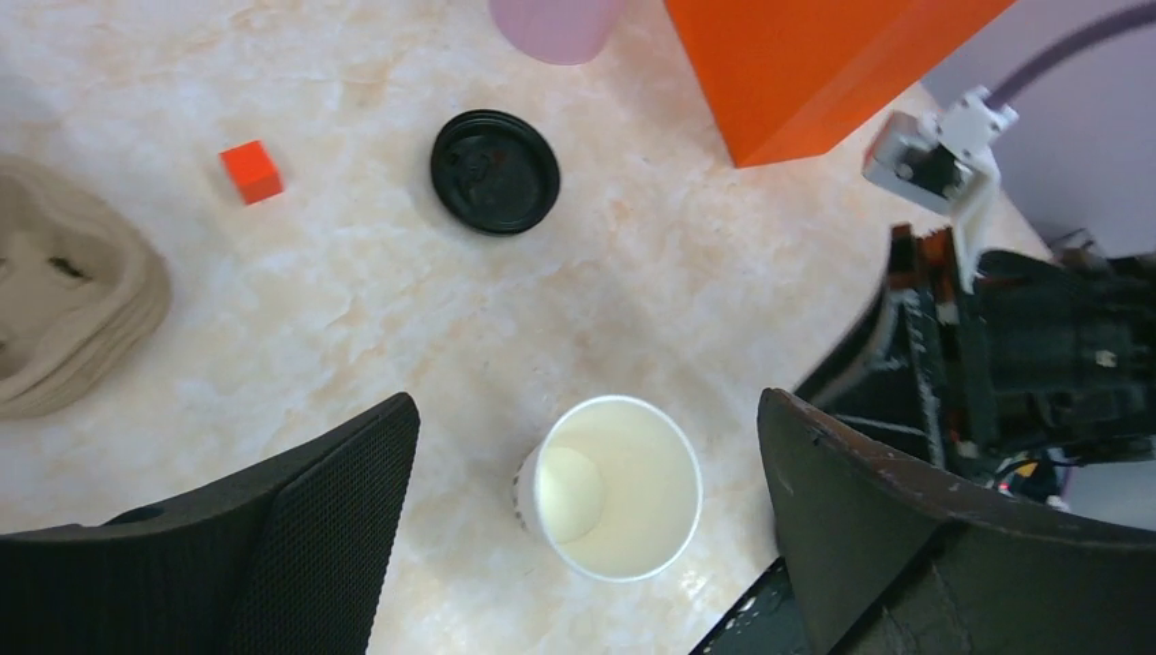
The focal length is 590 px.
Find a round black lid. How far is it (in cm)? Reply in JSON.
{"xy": [495, 173], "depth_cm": 42.0}
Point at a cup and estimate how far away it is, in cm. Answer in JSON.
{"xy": [608, 481], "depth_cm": 39.2}
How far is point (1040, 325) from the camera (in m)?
0.243
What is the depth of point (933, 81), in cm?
66.3
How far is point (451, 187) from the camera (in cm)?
40.3
